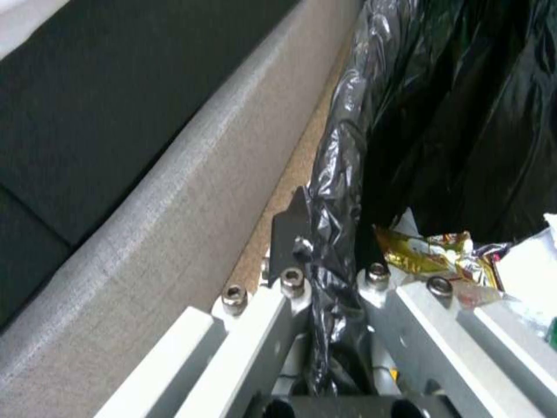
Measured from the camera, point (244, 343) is 7.3 cm away.
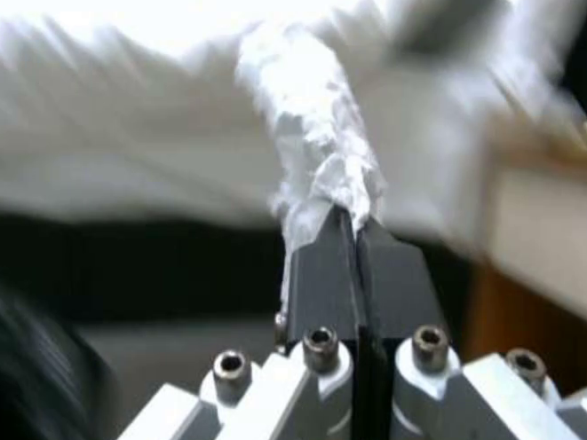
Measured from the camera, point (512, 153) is 70.8 cm away.
